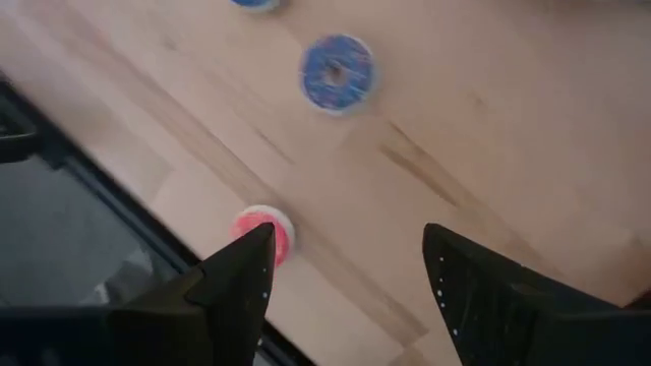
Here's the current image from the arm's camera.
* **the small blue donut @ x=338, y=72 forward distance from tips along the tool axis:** 0.114 meters.
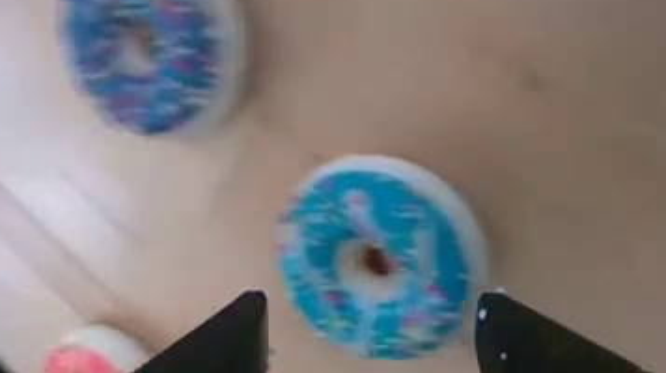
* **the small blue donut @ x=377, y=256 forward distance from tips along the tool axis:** 0.025 meters.
